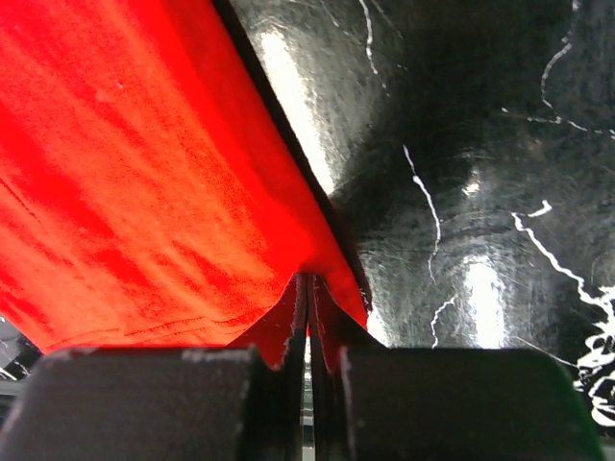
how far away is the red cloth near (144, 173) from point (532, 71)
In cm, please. Roughly 12.8 cm in a straight line.
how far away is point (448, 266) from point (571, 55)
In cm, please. Roughly 7.0 cm in a straight line.
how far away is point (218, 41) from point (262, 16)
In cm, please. Roughly 1.5 cm in a straight line.
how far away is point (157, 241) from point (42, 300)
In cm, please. Roughly 10.9 cm in a straight line.
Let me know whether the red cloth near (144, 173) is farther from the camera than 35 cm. no
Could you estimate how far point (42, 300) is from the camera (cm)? That's 21.3 cm.
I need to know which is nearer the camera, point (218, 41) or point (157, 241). It's point (218, 41).
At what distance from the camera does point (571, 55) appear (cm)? That's 8.6 cm.
